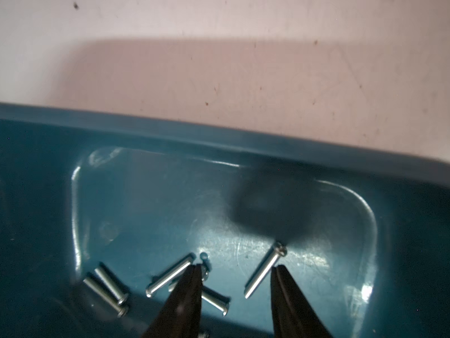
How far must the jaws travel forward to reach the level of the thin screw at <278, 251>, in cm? 2.5
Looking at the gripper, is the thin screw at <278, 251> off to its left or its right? right
